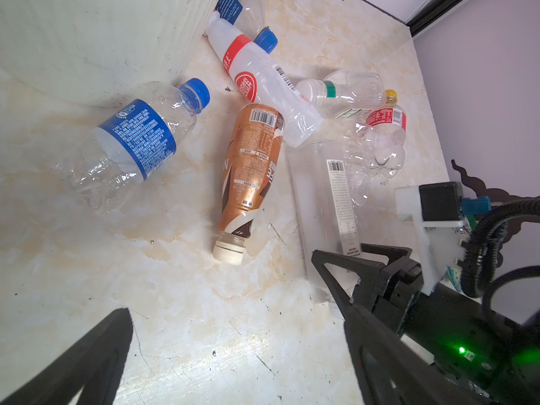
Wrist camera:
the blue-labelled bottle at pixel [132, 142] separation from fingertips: 15.0 cm
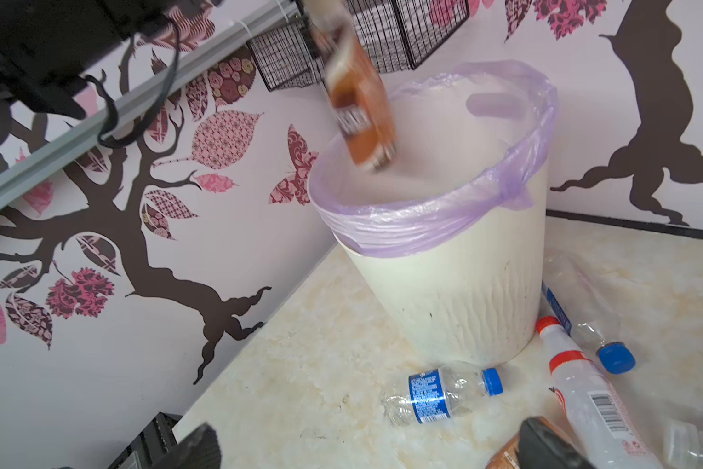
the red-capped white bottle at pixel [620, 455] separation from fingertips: 32.1 cm
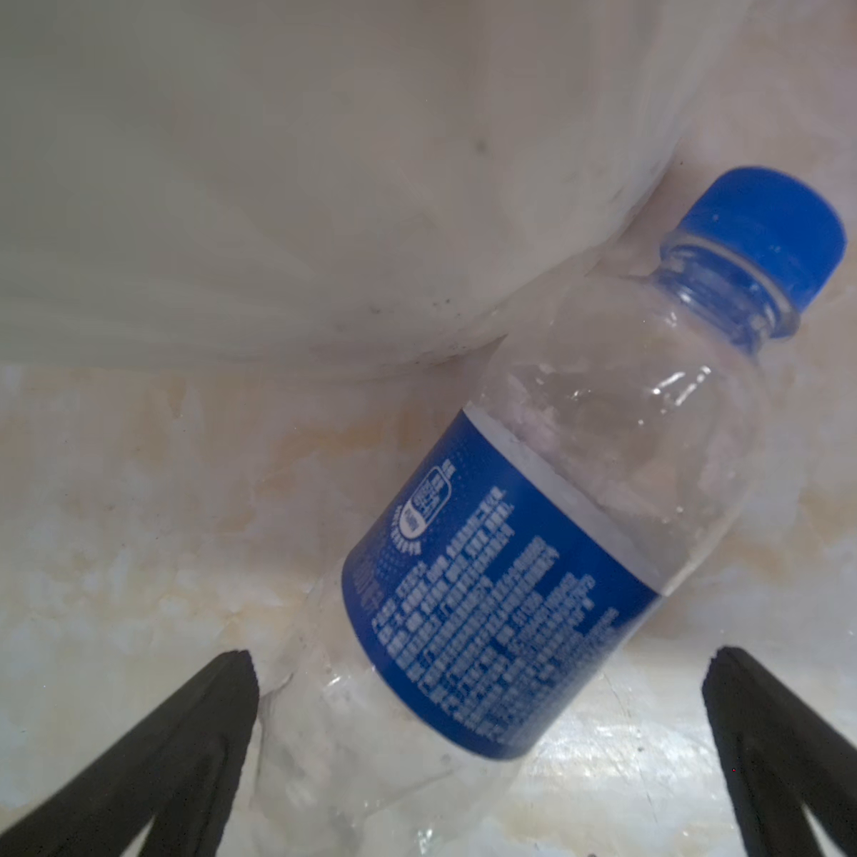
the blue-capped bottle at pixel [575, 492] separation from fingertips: 4.3 cm
